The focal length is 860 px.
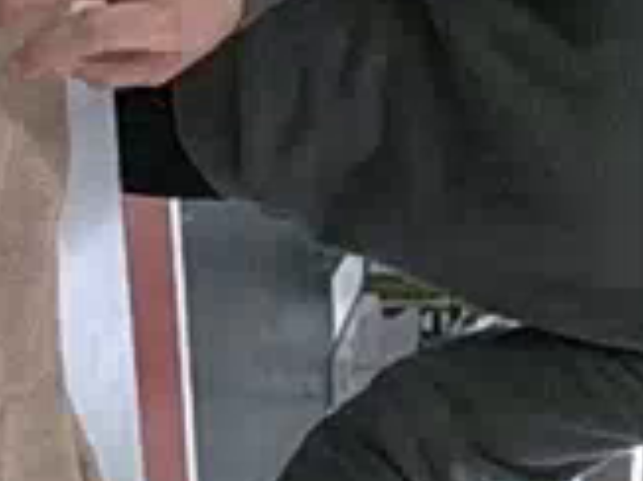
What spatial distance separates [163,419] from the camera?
3120 millimetres

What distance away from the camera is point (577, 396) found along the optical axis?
69.8cm

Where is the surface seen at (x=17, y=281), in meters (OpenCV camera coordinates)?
(-0.171, 0.023, 0.460)

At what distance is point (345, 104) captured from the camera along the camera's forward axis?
2.311ft

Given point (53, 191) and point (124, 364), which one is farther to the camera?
point (124, 364)

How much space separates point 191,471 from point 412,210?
2968 millimetres

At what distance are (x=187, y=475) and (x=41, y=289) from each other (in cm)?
308.4

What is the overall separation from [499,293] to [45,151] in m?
0.38

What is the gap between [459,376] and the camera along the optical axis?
2.349ft

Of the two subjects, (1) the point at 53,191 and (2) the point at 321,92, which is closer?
(1) the point at 53,191

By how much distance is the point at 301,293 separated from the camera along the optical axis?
18.934 feet

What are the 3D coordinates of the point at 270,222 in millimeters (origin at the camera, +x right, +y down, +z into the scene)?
(-304, -100, 4852)

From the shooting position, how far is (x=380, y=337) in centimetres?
926.2

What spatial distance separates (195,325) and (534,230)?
2.92 m

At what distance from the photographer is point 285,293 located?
5220 millimetres

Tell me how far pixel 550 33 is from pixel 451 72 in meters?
0.07

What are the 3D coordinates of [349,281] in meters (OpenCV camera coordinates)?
(0.211, 0.368, 7.726)

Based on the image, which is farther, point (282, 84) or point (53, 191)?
point (282, 84)

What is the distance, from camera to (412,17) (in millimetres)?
669

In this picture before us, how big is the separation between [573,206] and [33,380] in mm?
395

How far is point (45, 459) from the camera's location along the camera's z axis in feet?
1.64
